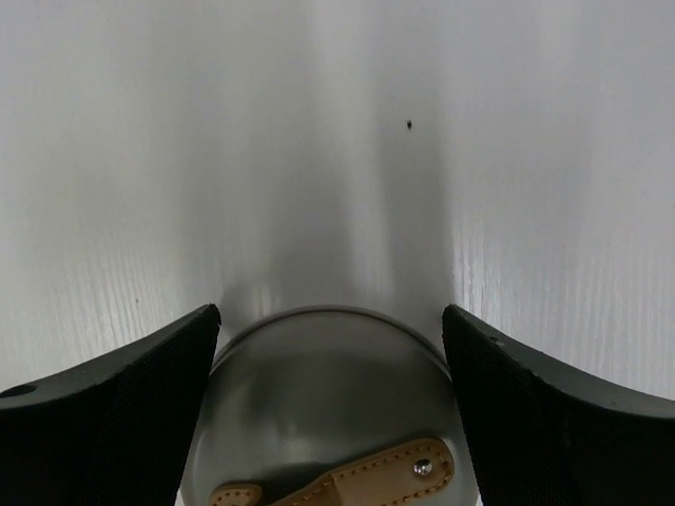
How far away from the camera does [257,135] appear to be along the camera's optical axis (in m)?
0.14

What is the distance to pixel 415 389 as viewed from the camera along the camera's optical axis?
0.14 metres

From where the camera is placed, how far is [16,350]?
0.15m

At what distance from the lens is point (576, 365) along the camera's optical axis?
0.15 meters

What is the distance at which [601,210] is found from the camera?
0.14m

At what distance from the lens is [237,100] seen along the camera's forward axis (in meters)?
0.14

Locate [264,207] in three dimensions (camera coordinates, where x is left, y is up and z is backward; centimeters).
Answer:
(2.6, 1.7, -14.4)

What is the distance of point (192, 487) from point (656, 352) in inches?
6.75

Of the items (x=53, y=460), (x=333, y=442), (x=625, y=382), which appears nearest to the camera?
(x=53, y=460)

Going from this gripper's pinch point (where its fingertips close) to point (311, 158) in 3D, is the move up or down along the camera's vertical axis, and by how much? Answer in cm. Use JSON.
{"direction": "up", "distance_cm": 5.4}

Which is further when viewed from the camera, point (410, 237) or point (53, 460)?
point (410, 237)

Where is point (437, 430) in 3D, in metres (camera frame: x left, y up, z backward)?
(-0.033, -0.057, -0.134)

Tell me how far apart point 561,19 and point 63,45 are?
0.17 meters

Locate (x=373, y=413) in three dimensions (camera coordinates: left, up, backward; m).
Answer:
(-0.012, -0.050, -0.132)

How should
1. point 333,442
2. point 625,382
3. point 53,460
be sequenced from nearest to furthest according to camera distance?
point 53,460, point 333,442, point 625,382

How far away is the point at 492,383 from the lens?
0.11m

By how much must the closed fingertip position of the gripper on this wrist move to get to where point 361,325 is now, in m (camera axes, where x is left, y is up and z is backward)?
(-0.012, -0.004, 0.005)

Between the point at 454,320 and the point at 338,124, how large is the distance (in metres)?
0.08

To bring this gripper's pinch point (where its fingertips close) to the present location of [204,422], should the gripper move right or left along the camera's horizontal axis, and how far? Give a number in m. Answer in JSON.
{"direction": "left", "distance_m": 0.041}

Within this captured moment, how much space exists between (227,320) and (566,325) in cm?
12.4

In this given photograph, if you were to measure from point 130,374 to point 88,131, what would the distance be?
0.10 meters

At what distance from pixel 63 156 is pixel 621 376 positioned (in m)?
0.22

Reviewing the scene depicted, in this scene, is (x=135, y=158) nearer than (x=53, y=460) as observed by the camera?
No

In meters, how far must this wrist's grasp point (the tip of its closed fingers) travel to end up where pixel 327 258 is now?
0.02

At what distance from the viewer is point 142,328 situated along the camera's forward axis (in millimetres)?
153

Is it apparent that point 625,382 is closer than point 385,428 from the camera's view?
No

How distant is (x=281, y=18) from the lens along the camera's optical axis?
5.27 inches
